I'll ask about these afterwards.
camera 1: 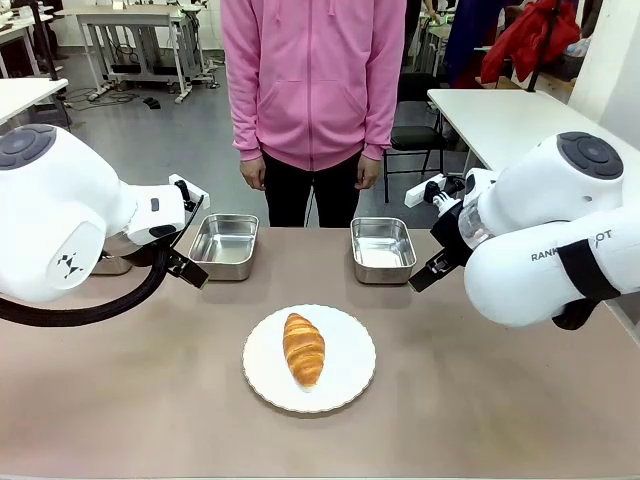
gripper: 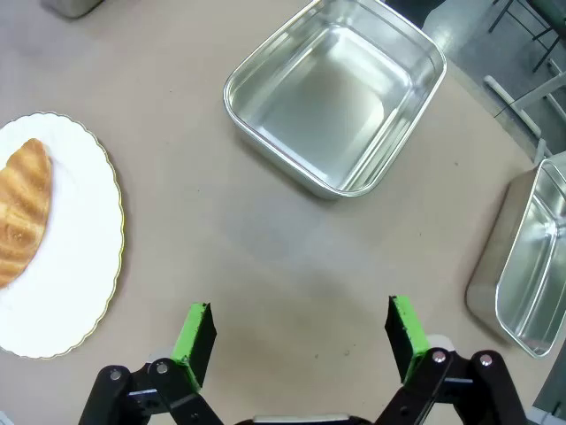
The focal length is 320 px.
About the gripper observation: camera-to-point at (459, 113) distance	30 cm
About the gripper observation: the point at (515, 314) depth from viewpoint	28 cm
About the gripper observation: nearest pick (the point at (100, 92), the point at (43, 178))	The point at (43, 178)
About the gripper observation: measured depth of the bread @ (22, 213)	19 cm
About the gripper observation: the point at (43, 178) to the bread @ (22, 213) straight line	4 cm
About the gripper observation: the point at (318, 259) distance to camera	26 cm
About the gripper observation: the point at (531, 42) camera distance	154 cm
